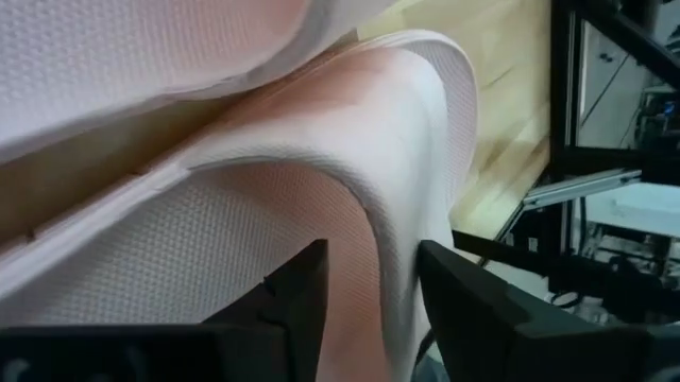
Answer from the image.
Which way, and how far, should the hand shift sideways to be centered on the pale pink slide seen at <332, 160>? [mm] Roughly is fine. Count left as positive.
13

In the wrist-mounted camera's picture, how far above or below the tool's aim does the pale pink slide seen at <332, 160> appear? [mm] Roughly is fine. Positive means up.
34

